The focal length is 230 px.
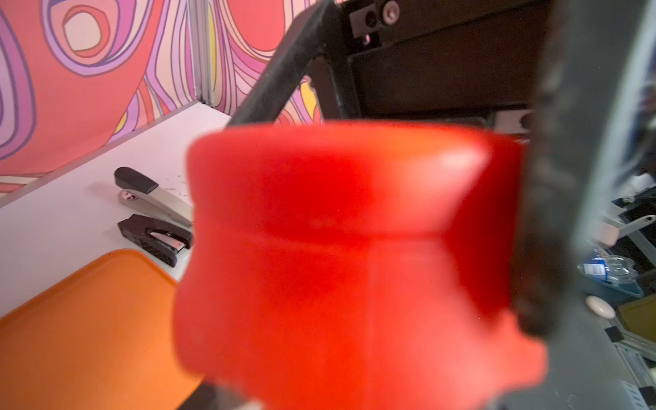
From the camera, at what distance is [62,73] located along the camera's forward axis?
0.40 meters

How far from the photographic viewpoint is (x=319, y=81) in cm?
10.1

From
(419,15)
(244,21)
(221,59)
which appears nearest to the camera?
(419,15)

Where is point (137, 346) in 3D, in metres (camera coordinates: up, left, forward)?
(-0.174, 0.244, 0.291)

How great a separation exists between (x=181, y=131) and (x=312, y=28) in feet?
2.06

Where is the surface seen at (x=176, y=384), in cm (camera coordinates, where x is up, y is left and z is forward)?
(-20.9, 18.7, 28.0)

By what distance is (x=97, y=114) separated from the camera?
0.47 metres

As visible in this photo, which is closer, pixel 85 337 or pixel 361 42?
pixel 361 42

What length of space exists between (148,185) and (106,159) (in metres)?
0.17

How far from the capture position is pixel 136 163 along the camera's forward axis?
1.565 ft

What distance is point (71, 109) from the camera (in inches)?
16.78

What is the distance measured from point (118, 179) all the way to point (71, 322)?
0.20 meters

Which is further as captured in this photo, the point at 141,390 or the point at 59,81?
the point at 59,81

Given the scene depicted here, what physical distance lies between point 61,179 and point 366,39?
1.910 feet

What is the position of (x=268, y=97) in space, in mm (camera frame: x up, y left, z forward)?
(30, 19, 72)

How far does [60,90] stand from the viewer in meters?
0.40

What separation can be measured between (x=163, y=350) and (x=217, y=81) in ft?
2.24

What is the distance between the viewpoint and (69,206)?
380 mm

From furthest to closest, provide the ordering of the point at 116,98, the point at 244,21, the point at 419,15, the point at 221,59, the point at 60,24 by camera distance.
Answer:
1. the point at 221,59
2. the point at 244,21
3. the point at 116,98
4. the point at 60,24
5. the point at 419,15

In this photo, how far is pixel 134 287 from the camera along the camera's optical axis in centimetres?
33.2

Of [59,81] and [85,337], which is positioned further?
[59,81]

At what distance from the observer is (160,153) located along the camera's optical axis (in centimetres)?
51.3

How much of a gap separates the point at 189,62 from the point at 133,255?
0.54 metres
